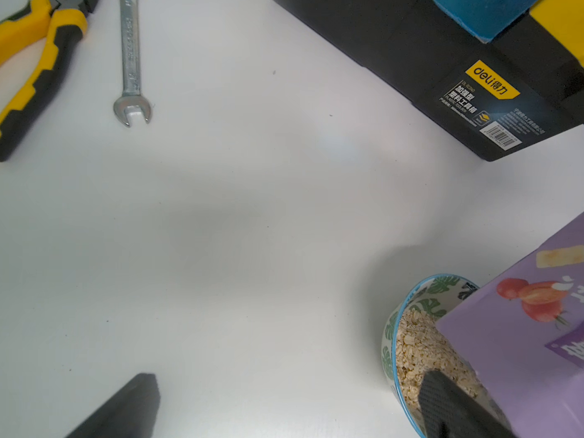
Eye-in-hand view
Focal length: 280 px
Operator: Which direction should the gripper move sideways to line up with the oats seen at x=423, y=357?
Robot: right
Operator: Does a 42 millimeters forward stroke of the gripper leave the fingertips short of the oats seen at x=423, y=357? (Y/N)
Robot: Y.
